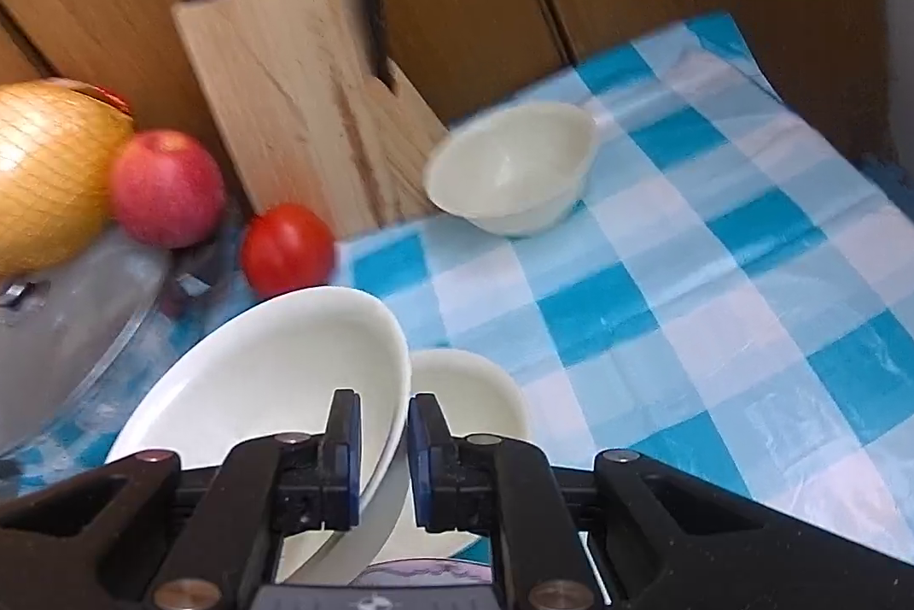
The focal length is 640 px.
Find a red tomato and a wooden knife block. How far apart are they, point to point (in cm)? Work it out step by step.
Red tomato: pixel (289, 247), depth ≈ 43.8 cm
Wooden knife block: pixel (313, 131), depth ≈ 43.3 cm
Offset in the image plane ≈ 8.2 cm
Depth offset = 43.8 - 43.3 = 0.5 cm
Distance = √(offset in the image plane² + depth offset²) = √(8.2² + 0.5²) = 8.2 cm
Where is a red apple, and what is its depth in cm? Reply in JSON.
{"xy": [165, 181], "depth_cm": 40.3}
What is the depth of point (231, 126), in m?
0.44
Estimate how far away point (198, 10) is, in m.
0.38
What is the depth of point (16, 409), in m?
0.38
